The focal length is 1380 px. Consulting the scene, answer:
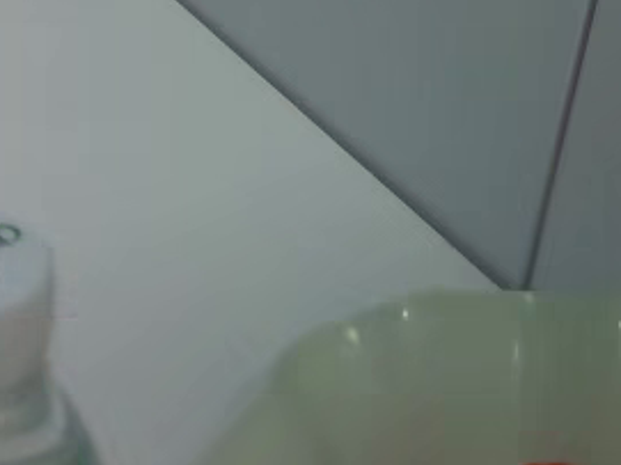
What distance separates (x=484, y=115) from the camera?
53.4cm

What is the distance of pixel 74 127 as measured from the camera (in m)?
0.617

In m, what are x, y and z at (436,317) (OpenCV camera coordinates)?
(0.040, 0.027, 0.442)

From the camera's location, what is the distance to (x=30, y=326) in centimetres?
24.1

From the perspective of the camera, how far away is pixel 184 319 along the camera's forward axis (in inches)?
20.37

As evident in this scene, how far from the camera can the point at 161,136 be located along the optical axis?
2.028 ft

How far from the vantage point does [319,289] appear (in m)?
0.539

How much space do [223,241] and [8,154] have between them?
4.03 inches

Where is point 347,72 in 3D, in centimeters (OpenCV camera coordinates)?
(1.6, -7.1, 61.1)

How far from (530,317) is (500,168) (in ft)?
0.324

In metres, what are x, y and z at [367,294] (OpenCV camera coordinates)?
(0.022, 0.024, 0.540)

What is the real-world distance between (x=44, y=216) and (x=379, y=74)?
0.486 ft

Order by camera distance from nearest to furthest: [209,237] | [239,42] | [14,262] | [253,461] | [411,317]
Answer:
[14,262] → [253,461] → [411,317] → [209,237] → [239,42]

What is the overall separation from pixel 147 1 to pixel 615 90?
32.5 cm

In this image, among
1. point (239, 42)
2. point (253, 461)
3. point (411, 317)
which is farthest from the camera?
point (239, 42)

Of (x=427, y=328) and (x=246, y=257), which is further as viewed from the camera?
(x=246, y=257)

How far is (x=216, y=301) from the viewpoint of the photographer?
528 mm

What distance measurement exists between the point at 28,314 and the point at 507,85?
311 mm

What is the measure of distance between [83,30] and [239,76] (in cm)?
8.2

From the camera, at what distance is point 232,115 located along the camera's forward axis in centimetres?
64.0

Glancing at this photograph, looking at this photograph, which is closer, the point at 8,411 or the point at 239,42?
the point at 8,411

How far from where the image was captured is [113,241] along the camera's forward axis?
1.808 ft

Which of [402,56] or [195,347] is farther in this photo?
[402,56]
